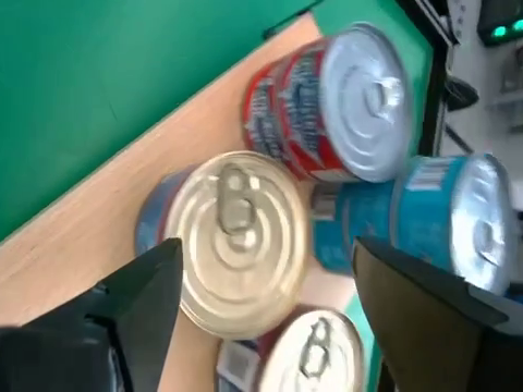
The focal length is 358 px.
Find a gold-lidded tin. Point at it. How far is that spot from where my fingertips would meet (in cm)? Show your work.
Where the fingertips would meet: pixel (262, 258), depth ~ 10.9 cm
Gold-lidded tin: pixel (236, 239), depth ~ 17.5 cm
Forward = object depth - fingertip depth = 17.5 - 10.9 = 6.6 cm
Right of the fingertips ~ -0.6 cm
Down from the fingertips ~ 0.2 cm
Total distance = sqrt(forward**2 + right**2 + down**2) = sqrt(6.6**2 + (-0.6)**2 + 0.2**2) = 6.6 cm
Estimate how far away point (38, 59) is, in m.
0.195
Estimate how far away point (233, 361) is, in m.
0.201
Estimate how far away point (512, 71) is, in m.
2.878
